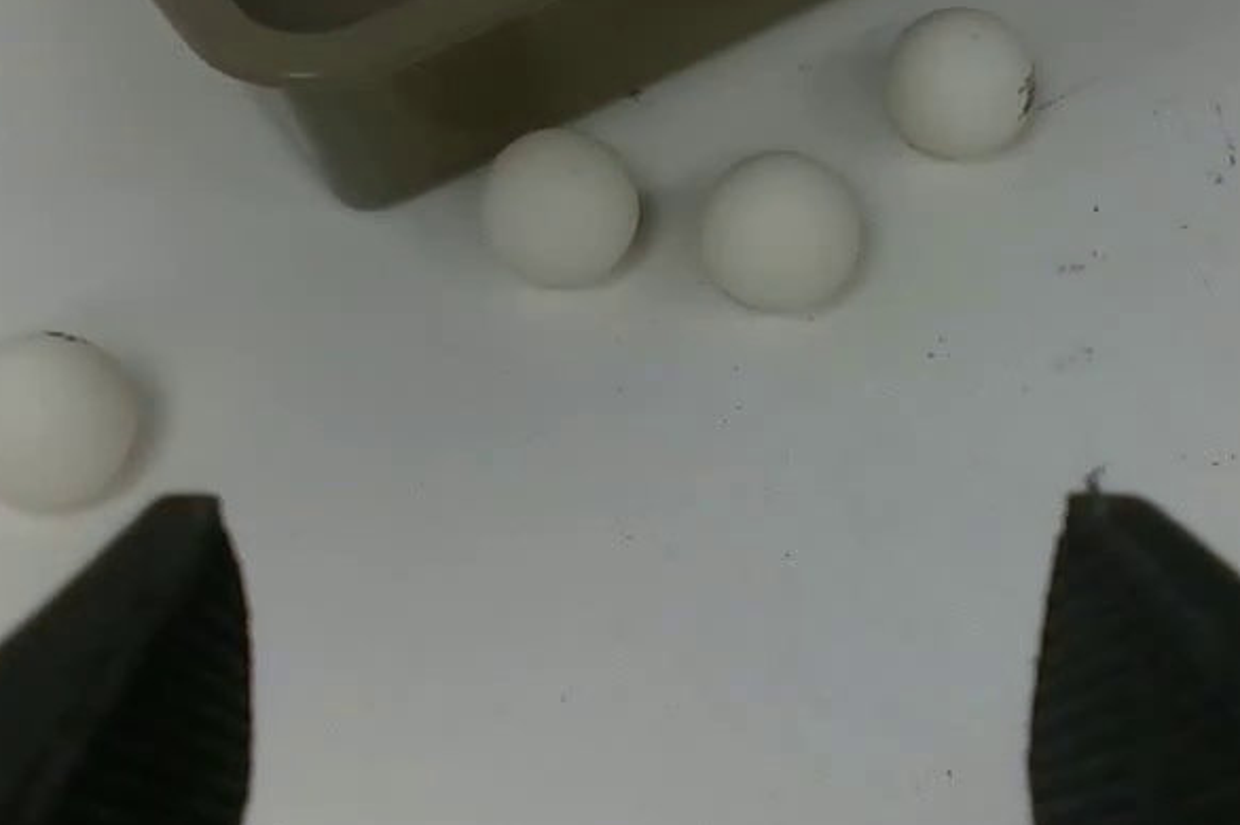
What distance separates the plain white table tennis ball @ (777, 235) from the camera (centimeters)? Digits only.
46.8
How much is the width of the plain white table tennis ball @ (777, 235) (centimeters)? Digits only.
4.0
